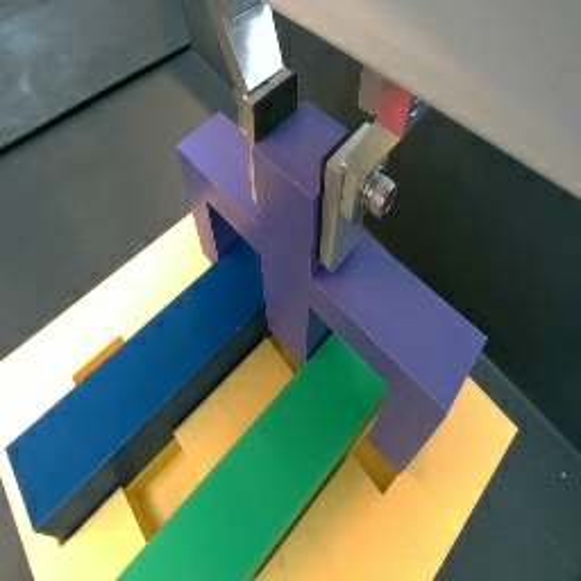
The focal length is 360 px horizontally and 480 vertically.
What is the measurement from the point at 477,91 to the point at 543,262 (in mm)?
215

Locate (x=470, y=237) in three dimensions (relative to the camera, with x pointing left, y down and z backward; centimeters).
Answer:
(-14.0, -3.0, -26.3)

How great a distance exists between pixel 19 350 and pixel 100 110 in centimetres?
25.9

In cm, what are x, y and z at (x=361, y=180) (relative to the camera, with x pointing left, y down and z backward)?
(-2.4, -2.5, -10.7)

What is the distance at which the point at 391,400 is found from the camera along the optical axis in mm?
148

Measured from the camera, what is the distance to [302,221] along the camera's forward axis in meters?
0.13

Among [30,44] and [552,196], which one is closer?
[552,196]

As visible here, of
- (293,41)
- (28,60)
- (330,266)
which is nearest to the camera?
(330,266)

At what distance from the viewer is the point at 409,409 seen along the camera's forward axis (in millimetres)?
140

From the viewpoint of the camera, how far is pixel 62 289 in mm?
300

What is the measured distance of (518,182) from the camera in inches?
8.95

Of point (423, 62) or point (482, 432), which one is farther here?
point (482, 432)

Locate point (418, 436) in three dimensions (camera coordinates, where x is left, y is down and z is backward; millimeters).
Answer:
(-56, 46, -145)

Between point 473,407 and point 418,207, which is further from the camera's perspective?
point 418,207

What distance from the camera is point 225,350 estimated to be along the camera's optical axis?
19.9 cm

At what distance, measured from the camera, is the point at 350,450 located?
0.640ft

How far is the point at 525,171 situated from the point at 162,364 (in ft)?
0.78

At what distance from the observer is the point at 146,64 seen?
1.392 feet

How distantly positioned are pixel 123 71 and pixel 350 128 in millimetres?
279

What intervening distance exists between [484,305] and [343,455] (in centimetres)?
16.2

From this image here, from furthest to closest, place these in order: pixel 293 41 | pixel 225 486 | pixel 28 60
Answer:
pixel 28 60 > pixel 293 41 > pixel 225 486

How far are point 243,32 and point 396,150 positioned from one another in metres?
0.20

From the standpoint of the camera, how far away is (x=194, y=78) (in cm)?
42.4
